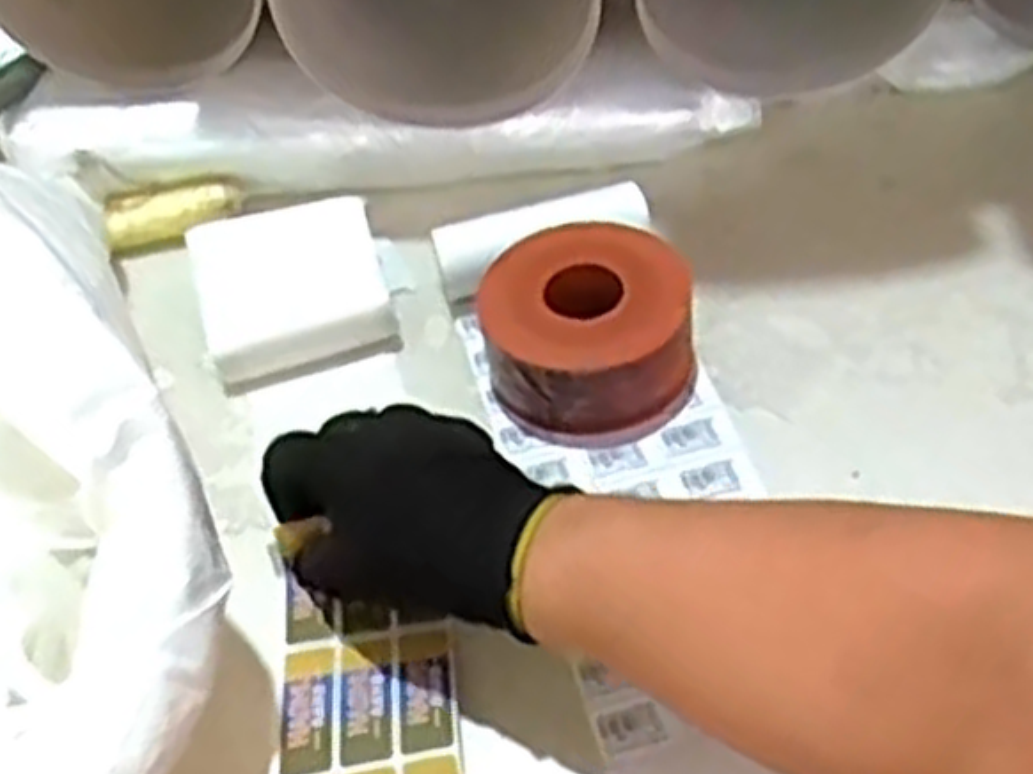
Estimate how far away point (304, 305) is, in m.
0.66
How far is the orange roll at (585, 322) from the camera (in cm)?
62.1
